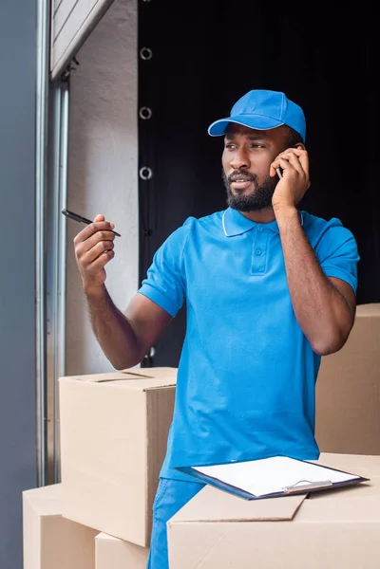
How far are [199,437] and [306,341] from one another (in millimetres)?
258

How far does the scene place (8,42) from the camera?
2488mm

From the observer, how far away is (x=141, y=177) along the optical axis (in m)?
2.72

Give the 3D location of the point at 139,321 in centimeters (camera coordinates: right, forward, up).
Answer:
(-10, 153, -7)

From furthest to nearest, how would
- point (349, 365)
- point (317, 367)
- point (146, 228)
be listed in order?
1. point (146, 228)
2. point (349, 365)
3. point (317, 367)

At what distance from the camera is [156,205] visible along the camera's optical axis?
2725mm

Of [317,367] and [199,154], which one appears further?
[199,154]

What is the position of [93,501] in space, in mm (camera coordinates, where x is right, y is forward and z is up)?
(-234, 1823, -527)

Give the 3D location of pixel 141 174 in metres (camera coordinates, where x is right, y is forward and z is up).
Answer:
(-0.18, 2.72, 0.40)

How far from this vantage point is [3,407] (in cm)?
244

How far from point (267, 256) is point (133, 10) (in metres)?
1.72

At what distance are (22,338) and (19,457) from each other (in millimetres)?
390

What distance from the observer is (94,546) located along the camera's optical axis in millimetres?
2096

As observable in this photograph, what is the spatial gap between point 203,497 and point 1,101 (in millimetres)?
1874

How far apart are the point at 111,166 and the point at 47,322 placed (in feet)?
2.09

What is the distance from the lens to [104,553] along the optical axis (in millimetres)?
1775

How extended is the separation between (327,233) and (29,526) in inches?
50.6

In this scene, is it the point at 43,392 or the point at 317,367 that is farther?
the point at 43,392

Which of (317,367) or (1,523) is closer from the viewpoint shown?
(317,367)

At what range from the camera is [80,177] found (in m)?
2.70

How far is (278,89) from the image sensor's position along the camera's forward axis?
109 inches

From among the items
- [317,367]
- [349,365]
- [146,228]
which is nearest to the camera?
[317,367]

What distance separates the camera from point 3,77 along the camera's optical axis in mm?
2471
